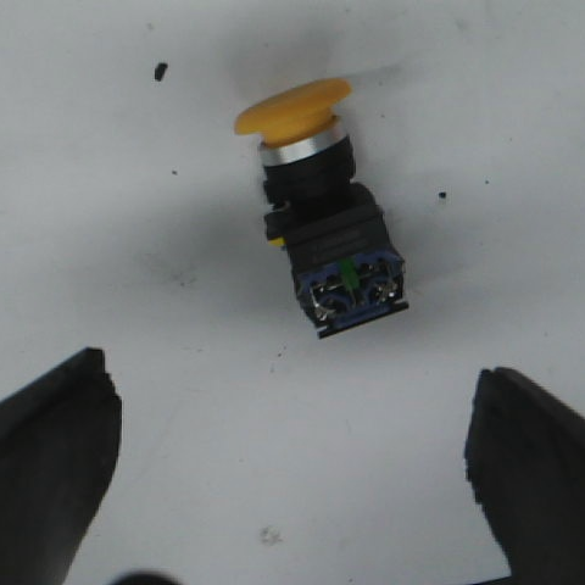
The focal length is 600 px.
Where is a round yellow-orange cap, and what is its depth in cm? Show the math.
Location: (295, 115)
Edge pixels: (245, 134), (348, 94)
Size in the image = sqrt((348 - 245)^2 + (134 - 94)^2) = 110 px
Physical size ≈ 3.3 cm
Depth = focal length * physical size / size in the image = 600 * 3.3 / 110 = 18.0 cm
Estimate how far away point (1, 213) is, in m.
0.20
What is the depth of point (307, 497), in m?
0.24
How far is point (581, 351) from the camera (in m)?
0.23
